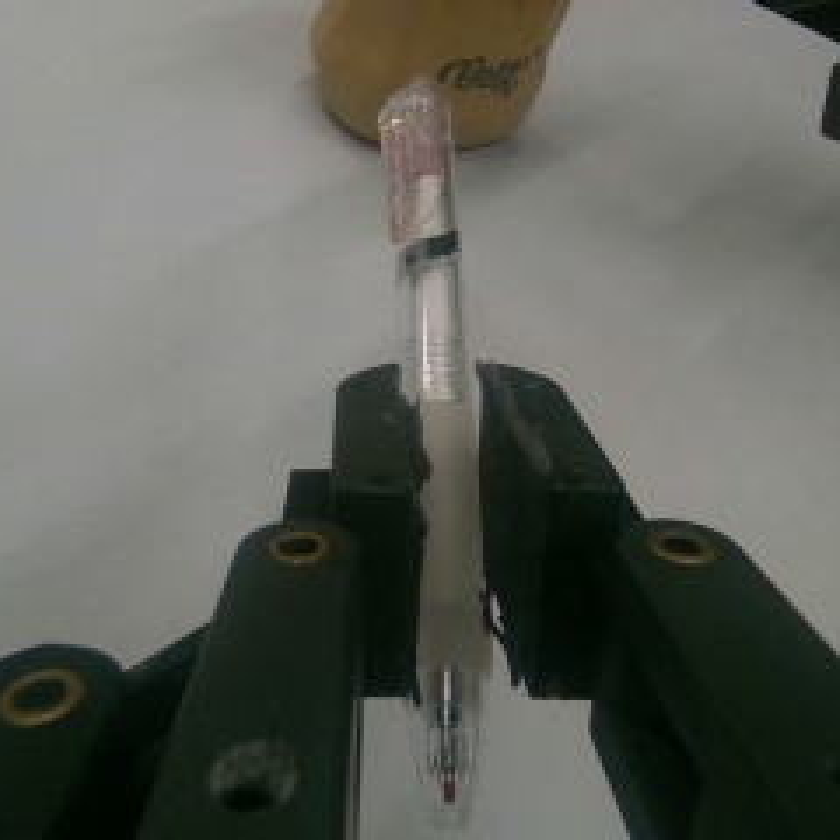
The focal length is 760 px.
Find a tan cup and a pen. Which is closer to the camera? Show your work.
Tan cup: pixel (463, 43), depth ≈ 23.8 cm
Pen: pixel (453, 645), depth ≈ 8.6 cm
Comparison: 8.6 < 23.8
Closer: pen
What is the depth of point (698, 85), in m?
0.368
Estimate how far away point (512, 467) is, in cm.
8.6
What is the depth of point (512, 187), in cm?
27.3
